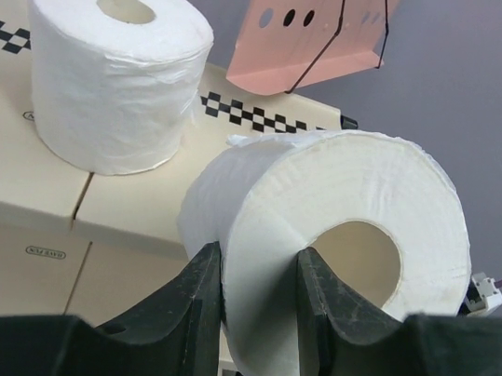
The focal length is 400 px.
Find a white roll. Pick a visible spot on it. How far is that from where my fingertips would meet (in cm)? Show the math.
Where the fingertips would meet: at (255, 251), depth: about 14.9 cm
White roll: at (120, 35), depth: about 24.0 cm
Ahead = object depth - fingertip depth = 24.0 - 14.9 = 9.1 cm
Right of the fingertips: about -8.3 cm
Down from the fingertips: about -11.8 cm
Distance = sqrt(ahead^2 + right^2 + down^2) = sqrt(9.1^2 + (-8.3)^2 + (-11.8)^2) = 17.1 cm
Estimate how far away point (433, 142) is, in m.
0.767
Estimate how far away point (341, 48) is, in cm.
57.6
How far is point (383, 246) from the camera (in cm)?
15.4
